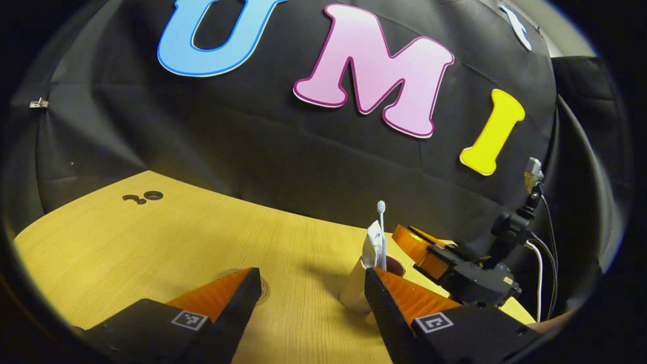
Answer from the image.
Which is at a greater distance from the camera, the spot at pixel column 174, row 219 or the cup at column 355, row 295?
spot at pixel column 174, row 219
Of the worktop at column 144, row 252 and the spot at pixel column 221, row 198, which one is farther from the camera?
spot at pixel column 221, row 198
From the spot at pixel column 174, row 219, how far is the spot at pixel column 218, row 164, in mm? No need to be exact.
209
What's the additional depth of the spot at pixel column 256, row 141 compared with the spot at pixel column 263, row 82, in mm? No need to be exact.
64
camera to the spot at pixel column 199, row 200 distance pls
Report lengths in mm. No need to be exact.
463
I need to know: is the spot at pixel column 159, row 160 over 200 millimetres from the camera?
yes
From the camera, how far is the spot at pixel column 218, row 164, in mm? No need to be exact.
501
